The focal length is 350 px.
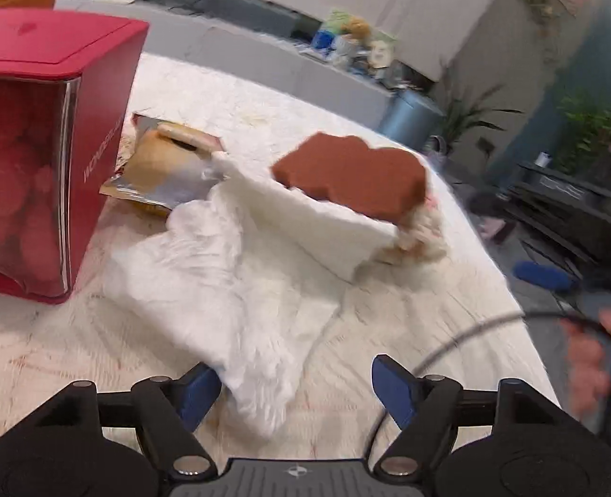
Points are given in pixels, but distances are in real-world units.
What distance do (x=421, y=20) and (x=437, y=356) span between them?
184.0 centimetres

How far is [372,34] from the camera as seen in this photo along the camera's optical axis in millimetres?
1505

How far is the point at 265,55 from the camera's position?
54.14 inches

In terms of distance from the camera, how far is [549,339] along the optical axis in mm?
1229

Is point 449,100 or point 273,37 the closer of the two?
point 273,37

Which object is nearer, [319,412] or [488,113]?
[319,412]

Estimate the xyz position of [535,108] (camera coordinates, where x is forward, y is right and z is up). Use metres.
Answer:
(1.820, 1.498, 0.946)

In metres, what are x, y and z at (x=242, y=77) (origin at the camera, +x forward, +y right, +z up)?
(1.434, -0.273, 0.768)

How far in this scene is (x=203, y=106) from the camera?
1.245 feet

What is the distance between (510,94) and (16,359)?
2.39 m

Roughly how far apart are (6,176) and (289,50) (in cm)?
153.9

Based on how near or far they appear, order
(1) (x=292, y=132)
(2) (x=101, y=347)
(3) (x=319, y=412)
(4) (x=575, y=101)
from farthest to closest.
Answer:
(4) (x=575, y=101) > (1) (x=292, y=132) > (3) (x=319, y=412) > (2) (x=101, y=347)

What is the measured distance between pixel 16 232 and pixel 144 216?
10.0 centimetres

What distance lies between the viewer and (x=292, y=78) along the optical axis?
1.46 m

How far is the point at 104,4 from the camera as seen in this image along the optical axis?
1070mm

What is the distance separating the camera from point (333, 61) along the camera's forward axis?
151.4 centimetres

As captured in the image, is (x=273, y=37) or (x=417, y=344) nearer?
(x=417, y=344)

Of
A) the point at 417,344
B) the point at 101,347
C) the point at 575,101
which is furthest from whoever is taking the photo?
the point at 575,101

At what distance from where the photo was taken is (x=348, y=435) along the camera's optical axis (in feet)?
0.56

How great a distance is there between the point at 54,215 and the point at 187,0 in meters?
1.76

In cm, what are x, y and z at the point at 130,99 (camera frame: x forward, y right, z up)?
(32.7, -18.8, 16.6)

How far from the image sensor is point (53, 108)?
0.09 metres

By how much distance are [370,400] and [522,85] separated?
2297 mm
